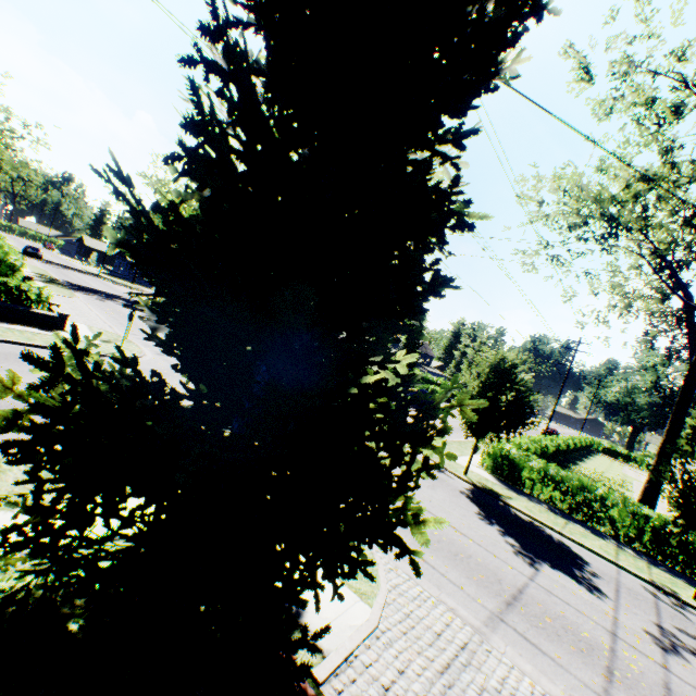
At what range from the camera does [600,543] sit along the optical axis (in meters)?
13.5

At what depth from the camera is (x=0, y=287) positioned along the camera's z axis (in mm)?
15367

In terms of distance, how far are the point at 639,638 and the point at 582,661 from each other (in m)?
2.85

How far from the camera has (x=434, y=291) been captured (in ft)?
11.3

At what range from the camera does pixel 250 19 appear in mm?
4523

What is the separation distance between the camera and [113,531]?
4148mm

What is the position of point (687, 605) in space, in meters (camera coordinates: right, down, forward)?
(10.62, 8.04, 10.88)

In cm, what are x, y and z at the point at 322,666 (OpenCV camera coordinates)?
(-35, 430, 470)

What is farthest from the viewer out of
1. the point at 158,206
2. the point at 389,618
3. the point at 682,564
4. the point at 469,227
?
the point at 682,564

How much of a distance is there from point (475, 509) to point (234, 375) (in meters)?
11.8

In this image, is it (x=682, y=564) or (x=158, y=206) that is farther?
(x=682, y=564)

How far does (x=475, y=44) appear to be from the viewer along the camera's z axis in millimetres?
3877

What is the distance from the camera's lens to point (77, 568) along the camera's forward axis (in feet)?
13.5

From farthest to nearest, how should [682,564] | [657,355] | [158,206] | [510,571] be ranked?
[657,355]
[682,564]
[510,571]
[158,206]

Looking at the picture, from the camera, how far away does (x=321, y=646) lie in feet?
16.3

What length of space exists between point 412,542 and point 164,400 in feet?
26.2

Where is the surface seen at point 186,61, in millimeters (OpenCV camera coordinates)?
(-1352, -2400, 2914)

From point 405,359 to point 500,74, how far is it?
3784 millimetres

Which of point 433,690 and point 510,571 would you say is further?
point 510,571

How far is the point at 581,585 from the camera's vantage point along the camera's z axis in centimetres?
970

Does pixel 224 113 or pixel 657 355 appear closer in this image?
pixel 224 113

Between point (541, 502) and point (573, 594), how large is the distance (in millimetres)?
7774

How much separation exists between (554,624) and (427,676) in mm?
4168
